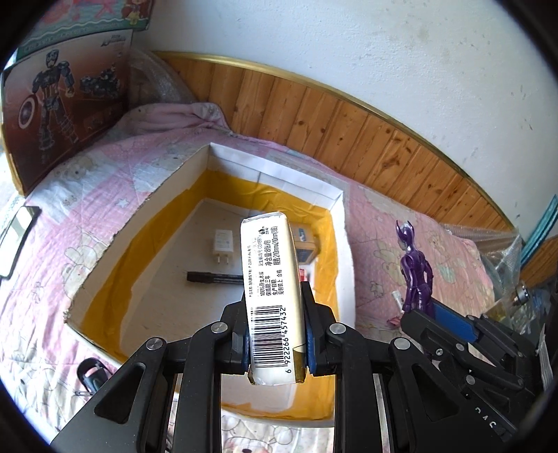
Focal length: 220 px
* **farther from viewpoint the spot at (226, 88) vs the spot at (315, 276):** the spot at (226, 88)
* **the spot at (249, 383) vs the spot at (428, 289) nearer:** the spot at (428, 289)
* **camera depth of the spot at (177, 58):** 0.446 meters
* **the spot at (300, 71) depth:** 0.454 meters
